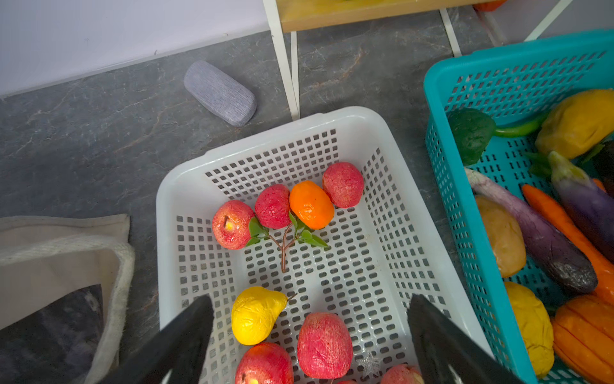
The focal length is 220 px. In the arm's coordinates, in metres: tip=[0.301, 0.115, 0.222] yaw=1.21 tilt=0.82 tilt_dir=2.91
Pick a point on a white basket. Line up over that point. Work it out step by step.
White basket: at (349, 114)
Where the gripper would land: (329, 281)
Error right in the image ≈ 0.032 m
Error up in the image ≈ 0.166 m
Image right, in the arm's axes = (cos(yaw), sin(yaw)) = (cos(1.21), sin(1.21)) = (0.353, 0.936)
Image up, in the arm's axes = (-sin(yaw), cos(yaw)) = (-0.936, 0.353)
Move = error right * image right + error up * image up = 0.032 * (0.353, 0.936) + 0.166 * (-0.936, 0.353) = (-0.144, 0.089) m
Goal = tip + move = (0.301, 0.115) + (-0.144, 0.089) = (0.157, 0.204) m
Distance to move = sqrt((-0.144)^2 + 0.089^2) = 0.169 m
Lined up to begin with (within 0.02 m)? 0.169 >= 0.02, so no
